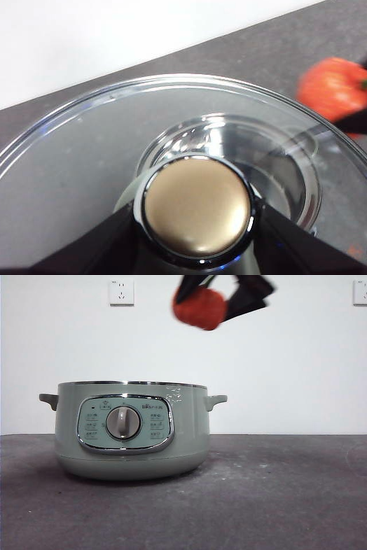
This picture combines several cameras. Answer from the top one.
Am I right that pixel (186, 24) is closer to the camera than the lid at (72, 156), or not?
nope

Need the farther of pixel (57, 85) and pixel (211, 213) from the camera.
pixel (57, 85)

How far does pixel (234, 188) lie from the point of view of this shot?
about 11.0 centimeters

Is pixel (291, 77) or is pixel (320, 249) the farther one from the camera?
pixel (291, 77)

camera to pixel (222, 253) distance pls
about 9.7 centimeters

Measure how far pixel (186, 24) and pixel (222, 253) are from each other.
about 81.7 centimeters

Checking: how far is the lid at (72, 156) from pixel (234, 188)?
about 12.5 centimeters

